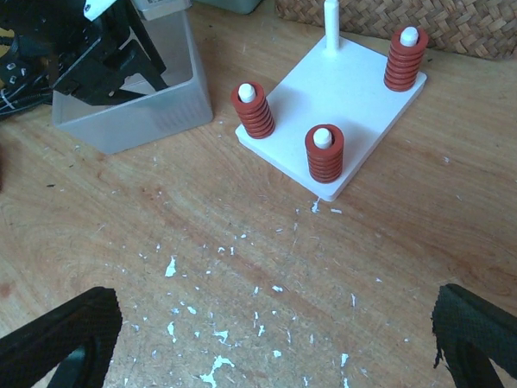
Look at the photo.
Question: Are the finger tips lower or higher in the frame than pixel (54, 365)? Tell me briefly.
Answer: In the frame, the finger tips appear higher than pixel (54, 365).

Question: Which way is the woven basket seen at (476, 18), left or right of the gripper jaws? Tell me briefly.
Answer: Right, as far as I can tell.

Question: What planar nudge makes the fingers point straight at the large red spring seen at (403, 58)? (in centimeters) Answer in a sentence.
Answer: Move 10.7 centimetres to the right and 4.1 centimetres up.

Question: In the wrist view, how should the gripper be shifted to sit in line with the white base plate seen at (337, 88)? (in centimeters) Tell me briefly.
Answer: About 5.8 centimetres to the right and 0.8 centimetres up.

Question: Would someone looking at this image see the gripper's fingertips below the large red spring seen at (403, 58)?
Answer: Yes.

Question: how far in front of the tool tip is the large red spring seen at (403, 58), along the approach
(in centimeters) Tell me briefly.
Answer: Something like 23.6 centimetres.

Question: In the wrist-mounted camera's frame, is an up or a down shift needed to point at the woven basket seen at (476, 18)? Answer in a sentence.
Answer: Move the hand up.

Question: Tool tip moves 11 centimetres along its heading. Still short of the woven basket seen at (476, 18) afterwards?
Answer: Yes

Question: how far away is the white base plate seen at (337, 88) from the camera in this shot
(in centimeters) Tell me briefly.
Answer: 33.9 centimetres from the camera.

